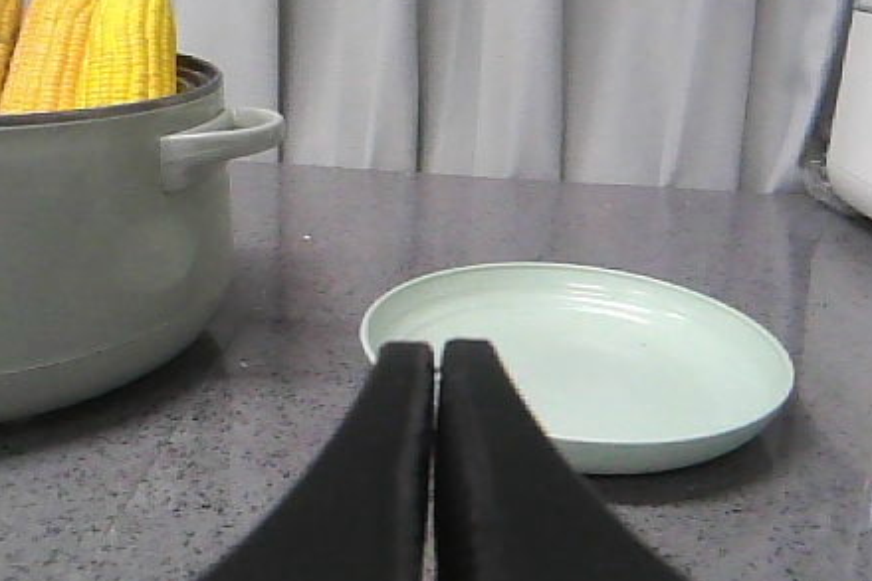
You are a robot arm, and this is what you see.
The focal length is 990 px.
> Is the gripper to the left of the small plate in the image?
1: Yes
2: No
1
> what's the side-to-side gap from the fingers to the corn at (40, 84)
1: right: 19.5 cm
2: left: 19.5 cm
2
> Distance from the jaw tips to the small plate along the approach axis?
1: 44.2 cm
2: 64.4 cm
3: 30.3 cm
3
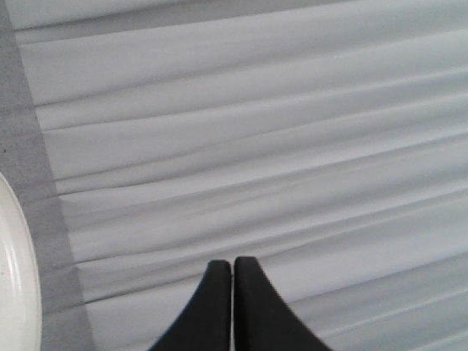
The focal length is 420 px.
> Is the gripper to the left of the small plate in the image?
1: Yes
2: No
2
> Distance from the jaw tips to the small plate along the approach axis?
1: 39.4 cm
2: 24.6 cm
2
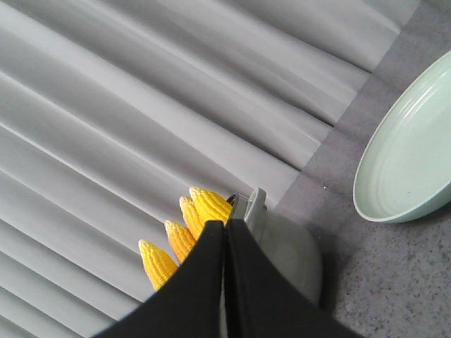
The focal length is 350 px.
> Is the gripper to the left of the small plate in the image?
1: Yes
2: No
1
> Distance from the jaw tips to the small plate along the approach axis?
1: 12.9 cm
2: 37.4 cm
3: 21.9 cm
3
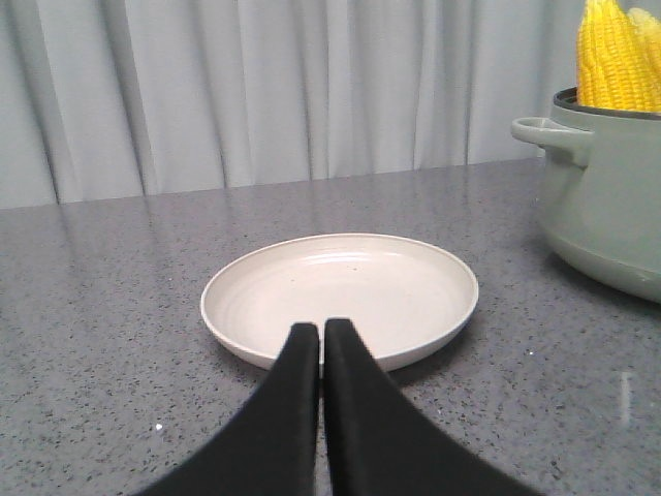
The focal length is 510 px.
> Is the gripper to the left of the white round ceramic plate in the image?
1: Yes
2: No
1
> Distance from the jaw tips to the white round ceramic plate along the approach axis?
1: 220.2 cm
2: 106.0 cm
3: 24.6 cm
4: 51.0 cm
3
